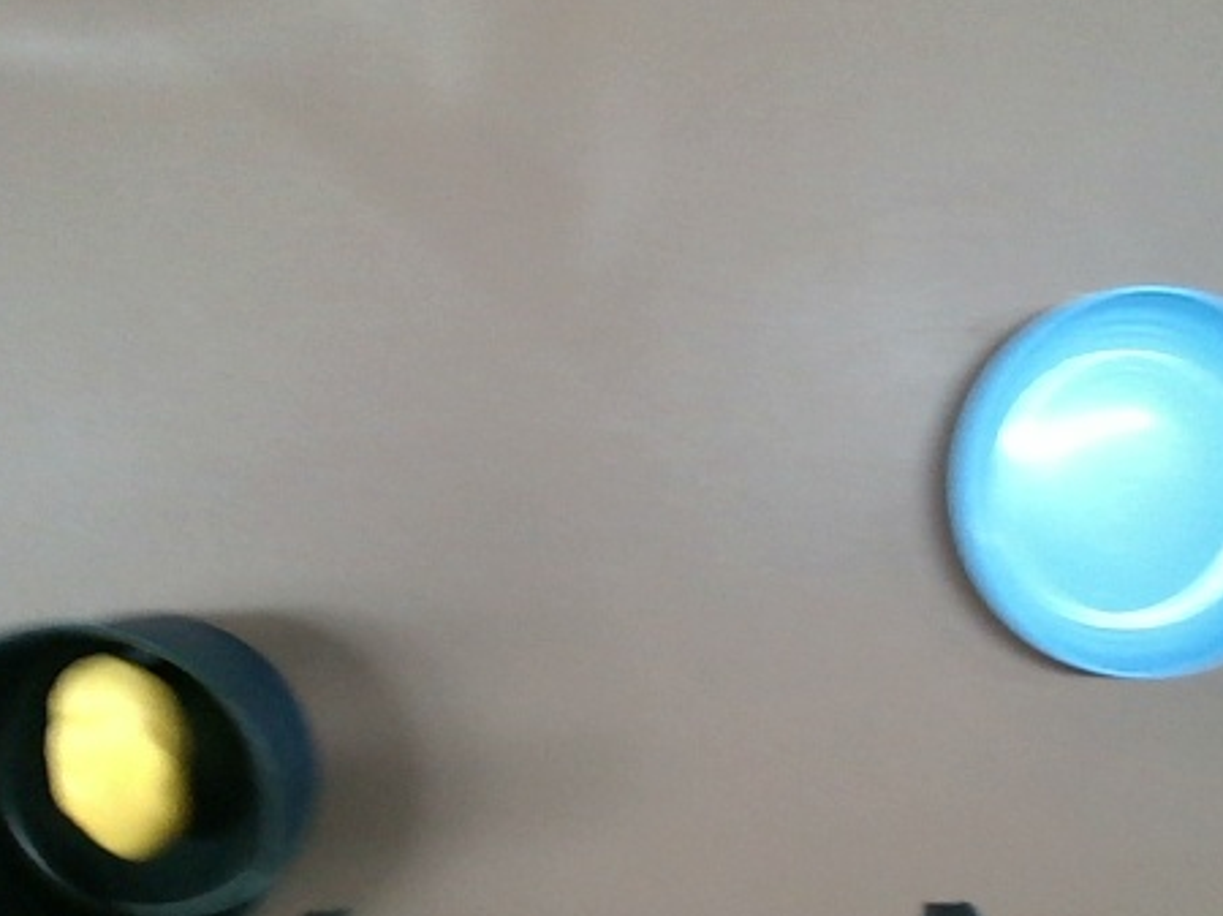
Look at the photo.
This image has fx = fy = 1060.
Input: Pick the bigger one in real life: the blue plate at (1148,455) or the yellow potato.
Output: the blue plate
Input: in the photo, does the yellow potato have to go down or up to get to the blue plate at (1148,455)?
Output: up
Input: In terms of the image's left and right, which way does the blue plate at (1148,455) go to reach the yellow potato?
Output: left
